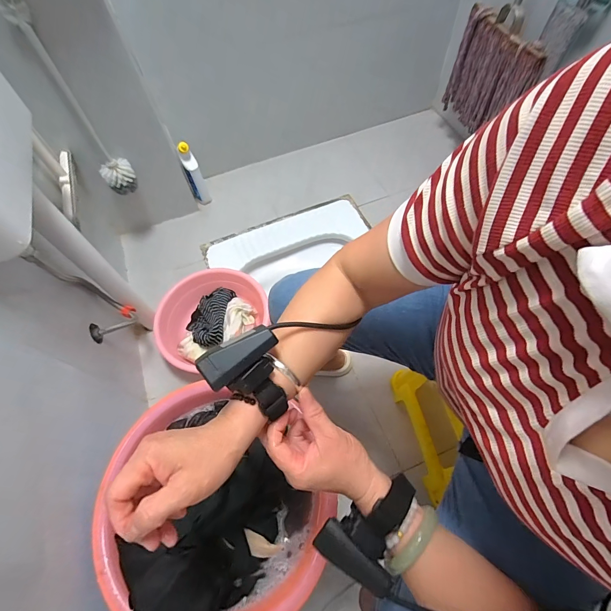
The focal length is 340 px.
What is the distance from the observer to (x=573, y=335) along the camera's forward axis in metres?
0.201

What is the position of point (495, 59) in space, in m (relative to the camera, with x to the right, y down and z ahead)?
(0.537, -0.696, 0.961)

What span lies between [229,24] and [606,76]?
1.084 metres

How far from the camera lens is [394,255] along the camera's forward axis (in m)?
0.291

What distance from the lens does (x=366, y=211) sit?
1.157 metres

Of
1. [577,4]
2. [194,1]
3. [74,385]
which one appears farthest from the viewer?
[194,1]

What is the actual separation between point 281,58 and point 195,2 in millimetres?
298

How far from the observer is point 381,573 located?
11.06 inches

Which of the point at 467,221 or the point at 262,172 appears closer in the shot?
the point at 467,221

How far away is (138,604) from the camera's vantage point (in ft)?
1.384

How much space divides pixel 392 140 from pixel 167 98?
0.822m

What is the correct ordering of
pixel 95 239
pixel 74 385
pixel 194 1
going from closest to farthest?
pixel 74 385, pixel 194 1, pixel 95 239

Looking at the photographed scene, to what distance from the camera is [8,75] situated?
72.2cm

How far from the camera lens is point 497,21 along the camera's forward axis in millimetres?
929

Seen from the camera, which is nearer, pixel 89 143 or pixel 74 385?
pixel 74 385

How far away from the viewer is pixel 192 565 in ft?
1.487

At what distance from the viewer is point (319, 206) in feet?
3.899

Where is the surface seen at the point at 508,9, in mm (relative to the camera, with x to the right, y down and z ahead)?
(535, -780, 895)

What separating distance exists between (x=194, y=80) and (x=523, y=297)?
1270 mm

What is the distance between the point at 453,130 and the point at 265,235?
83.9 centimetres

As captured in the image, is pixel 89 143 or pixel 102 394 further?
pixel 89 143

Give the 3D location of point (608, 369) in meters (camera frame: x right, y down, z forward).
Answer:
(0.168, 0.035, 0.188)

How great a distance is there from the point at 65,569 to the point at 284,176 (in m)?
1.137
